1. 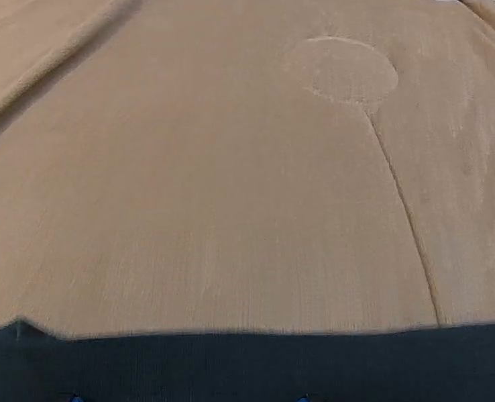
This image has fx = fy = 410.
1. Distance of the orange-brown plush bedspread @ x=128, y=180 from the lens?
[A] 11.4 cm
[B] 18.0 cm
[B]
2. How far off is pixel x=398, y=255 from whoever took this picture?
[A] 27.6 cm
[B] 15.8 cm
[B]
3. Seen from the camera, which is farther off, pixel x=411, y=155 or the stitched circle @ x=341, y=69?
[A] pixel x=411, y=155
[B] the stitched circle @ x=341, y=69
[B]
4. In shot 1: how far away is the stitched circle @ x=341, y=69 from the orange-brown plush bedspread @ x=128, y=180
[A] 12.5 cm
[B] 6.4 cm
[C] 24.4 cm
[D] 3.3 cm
[A]
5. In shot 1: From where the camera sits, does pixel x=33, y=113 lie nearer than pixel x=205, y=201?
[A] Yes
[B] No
[B]
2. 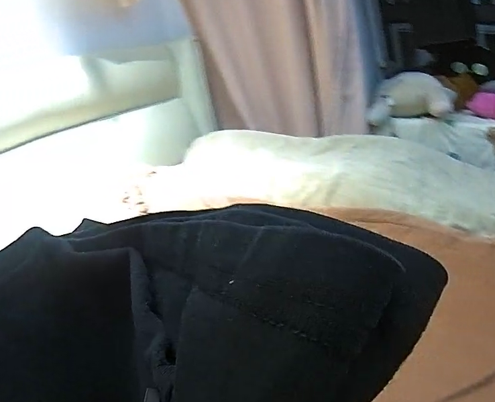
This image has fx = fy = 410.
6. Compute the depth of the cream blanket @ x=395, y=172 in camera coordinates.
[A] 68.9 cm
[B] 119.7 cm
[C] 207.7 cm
[B]
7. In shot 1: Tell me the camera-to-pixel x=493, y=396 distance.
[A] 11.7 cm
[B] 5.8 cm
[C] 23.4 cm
[A]
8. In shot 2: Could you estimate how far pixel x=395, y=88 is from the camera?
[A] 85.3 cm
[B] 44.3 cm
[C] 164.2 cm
[C]
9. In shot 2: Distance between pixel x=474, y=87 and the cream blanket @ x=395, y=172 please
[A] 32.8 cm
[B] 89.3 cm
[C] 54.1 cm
[B]
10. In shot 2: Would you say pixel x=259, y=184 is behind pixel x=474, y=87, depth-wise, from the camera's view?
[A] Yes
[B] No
[B]
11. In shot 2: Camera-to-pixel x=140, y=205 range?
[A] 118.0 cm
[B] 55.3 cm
[A]
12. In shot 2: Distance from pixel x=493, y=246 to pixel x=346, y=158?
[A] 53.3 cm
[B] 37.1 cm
[A]
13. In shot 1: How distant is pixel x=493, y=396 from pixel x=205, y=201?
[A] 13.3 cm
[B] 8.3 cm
[A]
